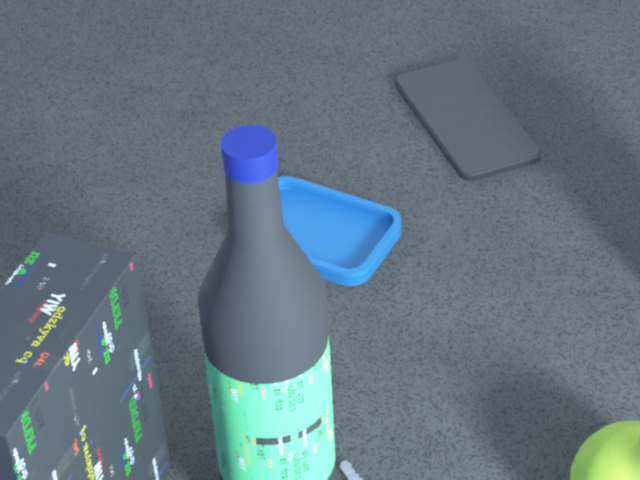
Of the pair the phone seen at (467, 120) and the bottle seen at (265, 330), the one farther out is the phone.
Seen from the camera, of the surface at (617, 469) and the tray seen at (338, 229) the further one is the tray seen at (338, 229).
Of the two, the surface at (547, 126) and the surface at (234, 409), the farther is the surface at (547, 126).
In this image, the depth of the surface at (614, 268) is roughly 119.9 centimeters.
